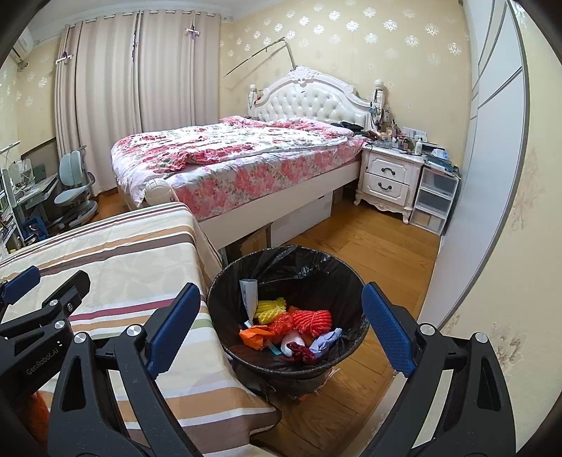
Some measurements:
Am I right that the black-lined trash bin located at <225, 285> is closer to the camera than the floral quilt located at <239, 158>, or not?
yes
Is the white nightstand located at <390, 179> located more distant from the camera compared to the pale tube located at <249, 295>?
yes
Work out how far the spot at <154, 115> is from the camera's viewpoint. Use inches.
Somewhere near 88.7 inches.
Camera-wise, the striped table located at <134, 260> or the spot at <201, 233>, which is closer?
That's the striped table located at <134, 260>.
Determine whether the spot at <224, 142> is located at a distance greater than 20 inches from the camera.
yes
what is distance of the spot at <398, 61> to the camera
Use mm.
Looks like 1389 millimetres.
